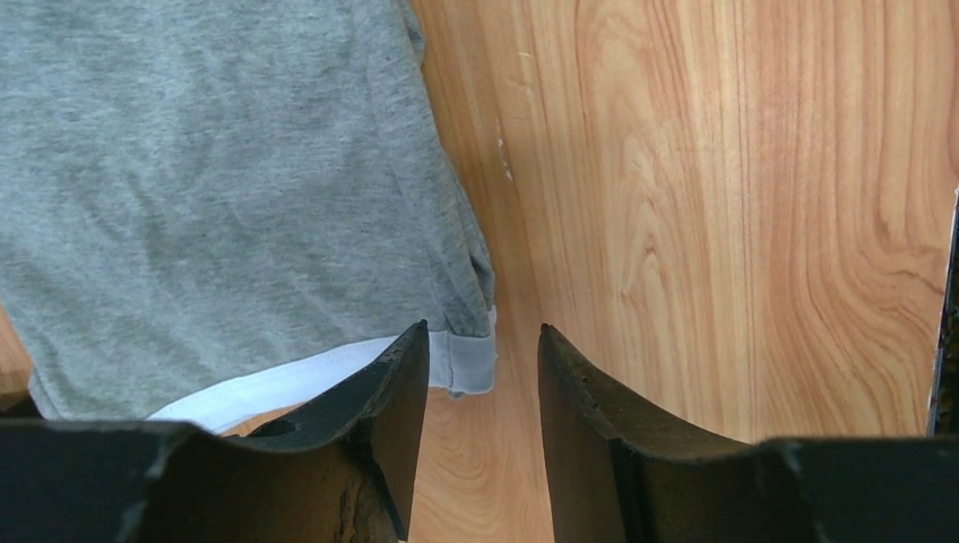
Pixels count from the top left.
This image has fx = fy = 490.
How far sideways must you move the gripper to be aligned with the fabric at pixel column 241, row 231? Left by 7.9 centimeters
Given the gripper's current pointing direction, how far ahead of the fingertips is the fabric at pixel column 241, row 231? About 3.0 centimeters
